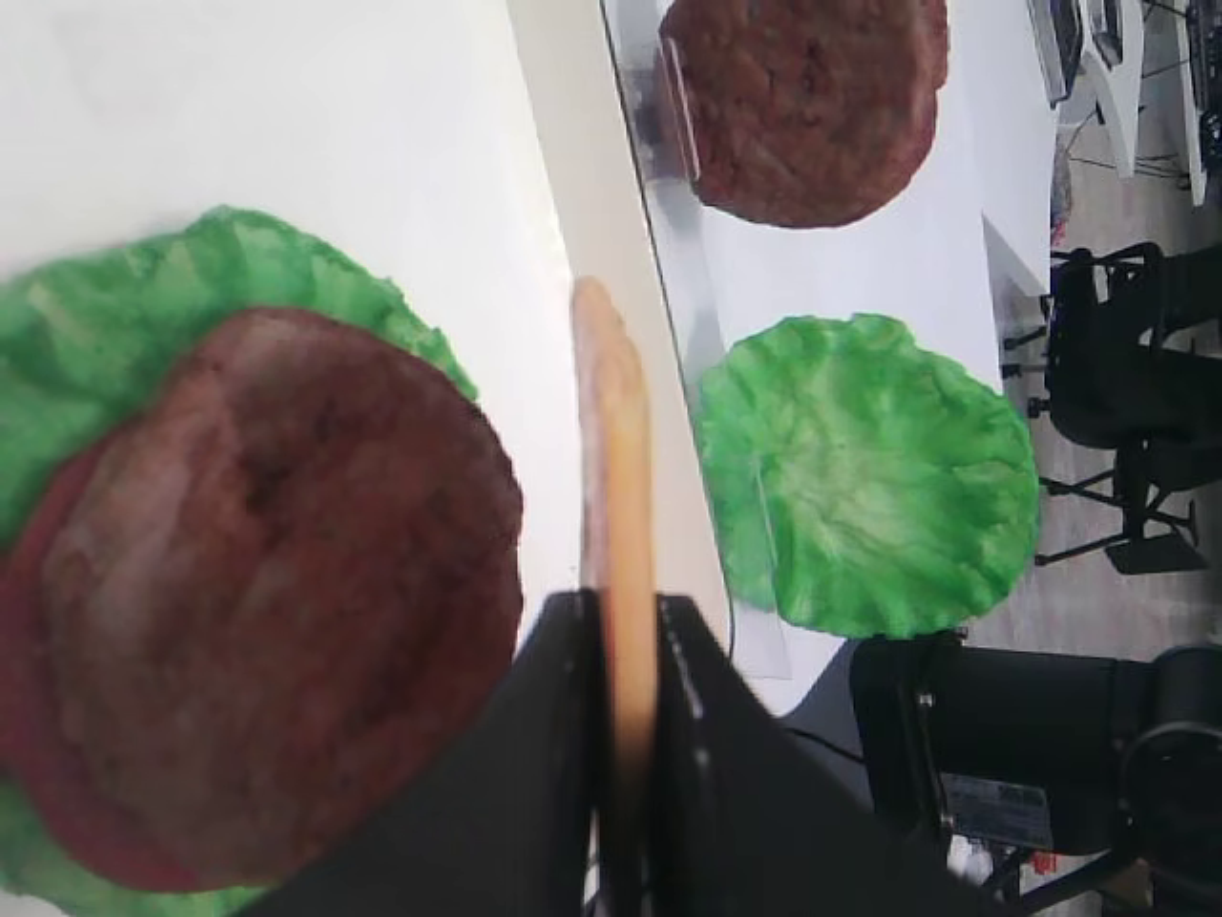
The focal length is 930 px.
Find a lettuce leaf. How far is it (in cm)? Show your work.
Pixel: (871, 476)
Edge pixels: (840, 321), (903, 636)
Apparent size = sqrt((903 - 840)**2 + (636 - 321)**2) = 321 px
True size ~ 11.3 cm
Depth = focal length * true size / apparent size = 930 * 11.3 / 321 = 32.7 cm
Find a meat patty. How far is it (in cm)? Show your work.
Pixel: (281, 593)
Edge pixels: (102, 789), (459, 394)
Apparent size = sqrt((459 - 102)**2 + (789 - 394)**2) = 532 px
True size ~ 8.2 cm
Depth = focal length * true size / apparent size = 930 * 8.2 / 532 = 14.3 cm
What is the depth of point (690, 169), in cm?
27.3
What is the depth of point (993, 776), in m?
0.460
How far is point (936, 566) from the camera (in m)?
0.310
